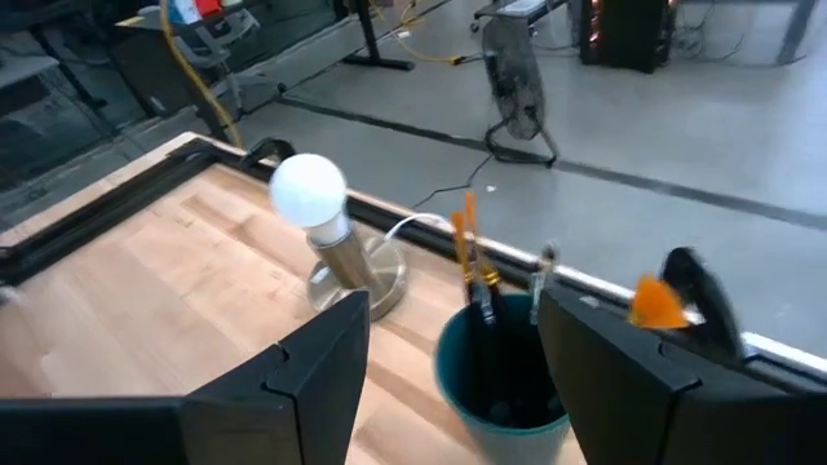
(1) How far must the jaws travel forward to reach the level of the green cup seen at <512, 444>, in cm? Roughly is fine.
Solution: Around 6 cm.
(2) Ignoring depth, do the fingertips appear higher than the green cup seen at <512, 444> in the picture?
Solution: Yes.
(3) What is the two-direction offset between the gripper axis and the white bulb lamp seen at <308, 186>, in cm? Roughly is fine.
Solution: 10 cm to the left, 2 cm down.
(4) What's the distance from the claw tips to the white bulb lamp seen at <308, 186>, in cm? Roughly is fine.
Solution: Around 23 cm.
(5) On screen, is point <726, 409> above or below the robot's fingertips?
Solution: Below.
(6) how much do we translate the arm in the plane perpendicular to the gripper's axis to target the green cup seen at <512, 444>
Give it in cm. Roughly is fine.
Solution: 3 cm to the right, 12 cm down.
